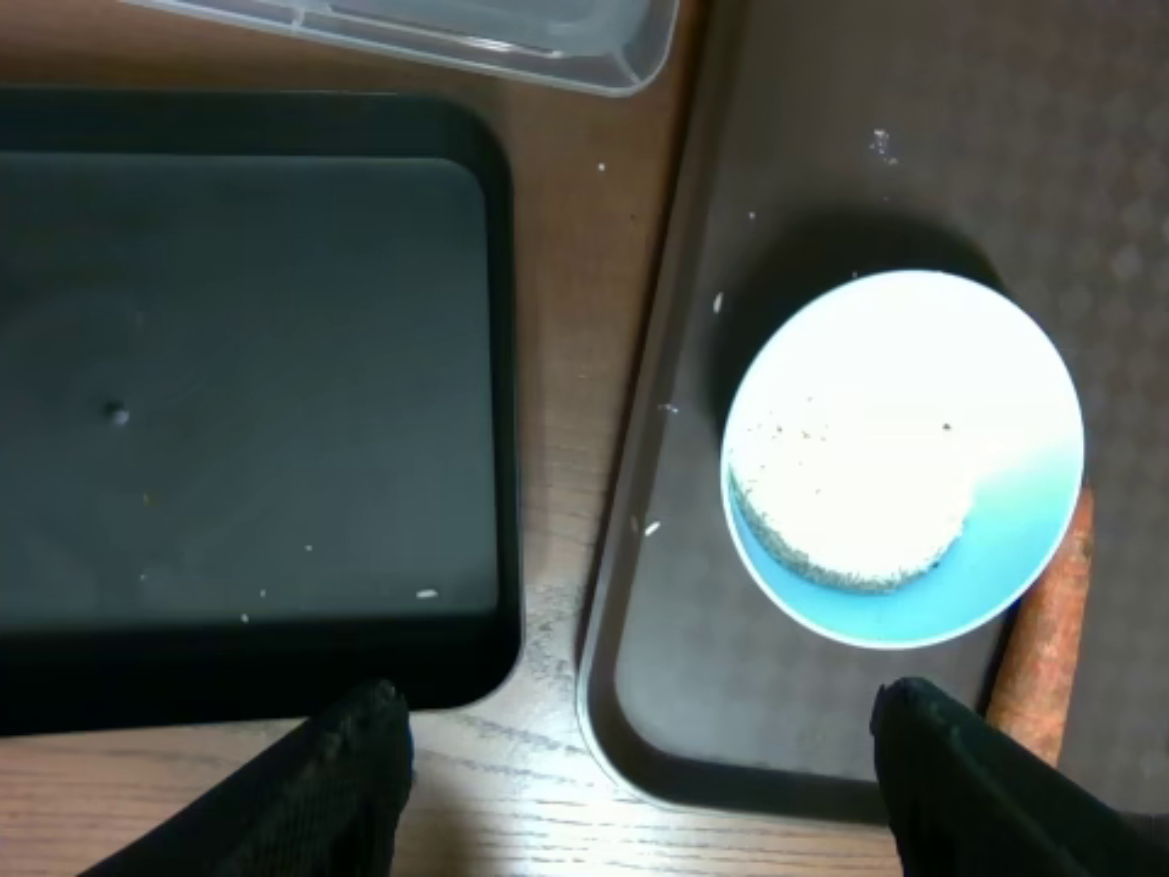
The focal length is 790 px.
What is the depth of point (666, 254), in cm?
27.7
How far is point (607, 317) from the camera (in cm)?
28.1
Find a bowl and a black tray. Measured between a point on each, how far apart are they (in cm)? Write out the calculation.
Bowl: pixel (909, 349), depth ≈ 27.9 cm
Black tray: pixel (200, 259), depth ≈ 25.9 cm
Difference in the image plane ≈ 24.2 cm
Depth difference = 27.9 − 25.9 = 2.0 cm
Distance = √(difference in the image plane² + depth difference²) = √(24.2² + 2.0²) = 24.3 cm
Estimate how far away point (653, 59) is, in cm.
26.6
